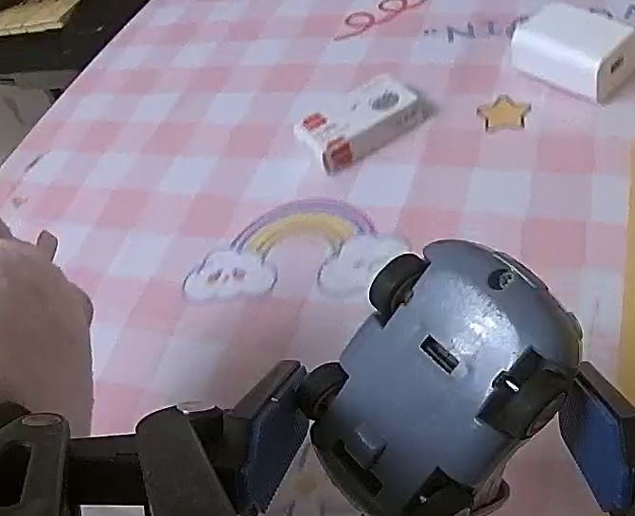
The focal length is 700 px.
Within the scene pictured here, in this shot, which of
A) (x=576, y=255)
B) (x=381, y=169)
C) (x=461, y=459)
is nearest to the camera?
(x=461, y=459)

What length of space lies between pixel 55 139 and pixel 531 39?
290mm

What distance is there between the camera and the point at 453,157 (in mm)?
319

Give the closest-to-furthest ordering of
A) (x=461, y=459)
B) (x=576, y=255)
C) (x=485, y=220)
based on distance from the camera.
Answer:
1. (x=461, y=459)
2. (x=576, y=255)
3. (x=485, y=220)

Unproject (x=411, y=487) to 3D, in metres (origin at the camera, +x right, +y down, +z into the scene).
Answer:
(0.016, 0.041, 0.121)

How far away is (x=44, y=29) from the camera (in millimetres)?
524

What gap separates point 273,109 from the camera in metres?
0.379

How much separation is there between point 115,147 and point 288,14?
0.471 ft

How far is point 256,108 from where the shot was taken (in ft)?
1.261

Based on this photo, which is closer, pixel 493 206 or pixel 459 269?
pixel 459 269

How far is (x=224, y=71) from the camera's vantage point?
41.9 centimetres

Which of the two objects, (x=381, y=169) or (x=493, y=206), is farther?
(x=381, y=169)

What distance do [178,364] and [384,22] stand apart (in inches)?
9.60

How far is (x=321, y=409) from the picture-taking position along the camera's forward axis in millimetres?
133

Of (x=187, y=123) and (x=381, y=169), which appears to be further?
(x=187, y=123)

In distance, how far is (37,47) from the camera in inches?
21.36

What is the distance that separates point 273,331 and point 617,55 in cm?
20.5

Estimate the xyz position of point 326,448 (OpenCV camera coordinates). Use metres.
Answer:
(0.001, 0.036, 0.132)

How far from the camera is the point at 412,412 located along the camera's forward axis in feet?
0.404

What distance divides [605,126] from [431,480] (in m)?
0.241

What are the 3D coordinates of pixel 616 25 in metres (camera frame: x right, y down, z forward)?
(0.144, -0.114, 0.311)

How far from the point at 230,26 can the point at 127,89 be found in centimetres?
8.1

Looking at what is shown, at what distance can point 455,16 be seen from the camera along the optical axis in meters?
0.397
